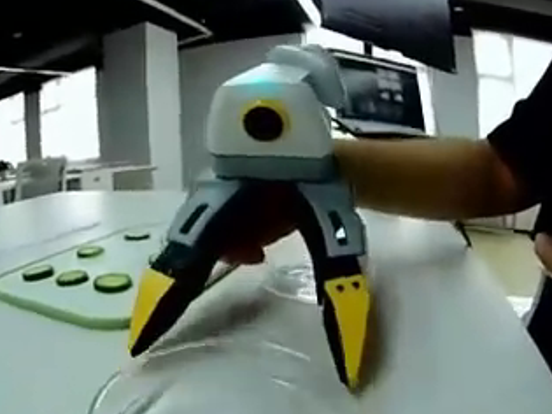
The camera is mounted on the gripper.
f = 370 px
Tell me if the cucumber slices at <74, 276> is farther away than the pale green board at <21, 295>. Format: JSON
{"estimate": true}
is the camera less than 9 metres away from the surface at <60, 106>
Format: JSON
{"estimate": true}
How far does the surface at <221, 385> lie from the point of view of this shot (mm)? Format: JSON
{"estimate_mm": 166}
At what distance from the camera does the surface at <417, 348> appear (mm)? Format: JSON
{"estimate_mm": 206}
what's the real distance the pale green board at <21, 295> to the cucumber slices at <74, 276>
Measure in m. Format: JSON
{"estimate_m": 0.052}
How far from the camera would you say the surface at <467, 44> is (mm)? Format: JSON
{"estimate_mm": 4241}
